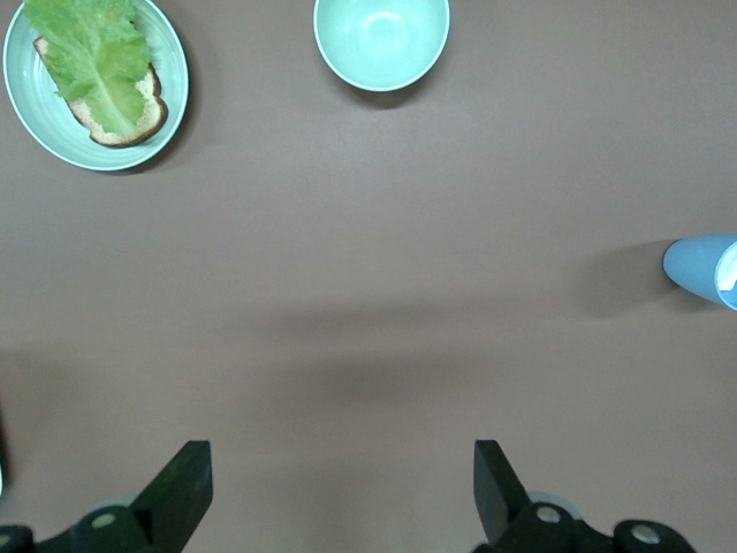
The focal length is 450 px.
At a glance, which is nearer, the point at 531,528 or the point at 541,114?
the point at 531,528

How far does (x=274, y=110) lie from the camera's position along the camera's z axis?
503 mm

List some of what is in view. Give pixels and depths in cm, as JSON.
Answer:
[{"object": "mid-table cup", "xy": [701, 267], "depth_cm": 44.9}]

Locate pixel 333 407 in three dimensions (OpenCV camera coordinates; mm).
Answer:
(-49, 159, 564)

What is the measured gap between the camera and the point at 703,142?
19.66 inches

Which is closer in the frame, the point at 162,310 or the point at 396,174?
the point at 396,174

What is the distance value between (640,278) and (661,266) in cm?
2.7

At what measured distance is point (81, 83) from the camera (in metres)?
0.473

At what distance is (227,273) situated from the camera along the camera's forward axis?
537mm

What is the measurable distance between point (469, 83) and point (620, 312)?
324mm

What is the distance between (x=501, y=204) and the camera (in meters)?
0.516

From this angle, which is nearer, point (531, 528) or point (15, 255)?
point (531, 528)

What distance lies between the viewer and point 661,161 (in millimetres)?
504

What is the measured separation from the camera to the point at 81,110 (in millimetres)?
488

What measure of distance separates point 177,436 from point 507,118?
0.563 m

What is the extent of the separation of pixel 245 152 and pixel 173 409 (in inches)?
13.26

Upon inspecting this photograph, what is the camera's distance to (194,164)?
51.6cm

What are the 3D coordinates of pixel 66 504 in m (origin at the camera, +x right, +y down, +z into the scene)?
(-0.414, 0.301, 0.598)
